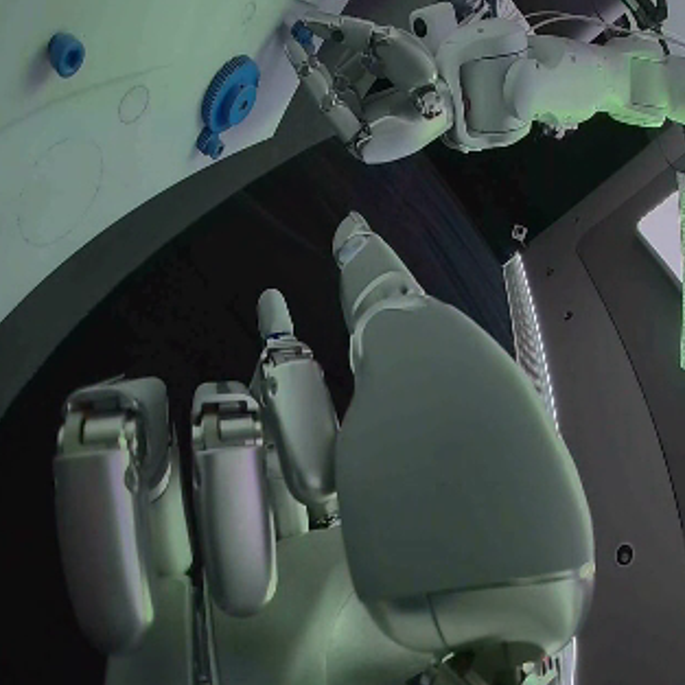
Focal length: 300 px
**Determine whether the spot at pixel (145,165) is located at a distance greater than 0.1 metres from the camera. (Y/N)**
Y.

